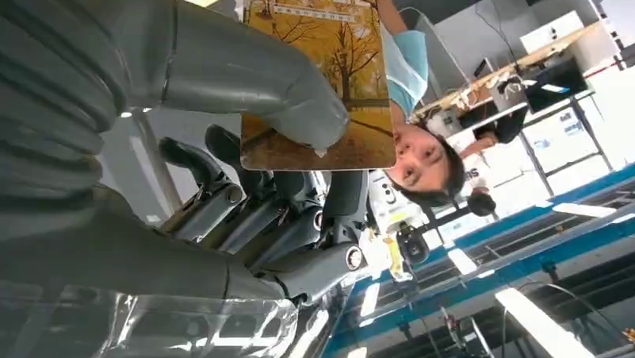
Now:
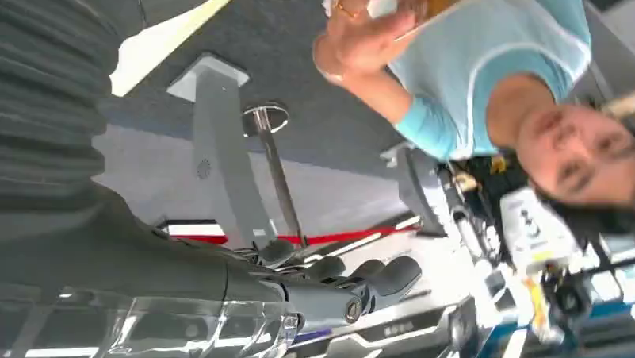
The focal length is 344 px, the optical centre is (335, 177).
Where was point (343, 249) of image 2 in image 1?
hidden
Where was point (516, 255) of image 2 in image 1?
[379, 220]
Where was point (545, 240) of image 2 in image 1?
[399, 205]
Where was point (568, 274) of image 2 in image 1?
[414, 229]
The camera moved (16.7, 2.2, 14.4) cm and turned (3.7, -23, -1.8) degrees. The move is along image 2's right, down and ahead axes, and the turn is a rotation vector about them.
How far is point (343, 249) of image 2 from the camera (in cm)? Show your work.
In image 1: hidden, so can't triangulate
Depth ≈ 801.5 cm
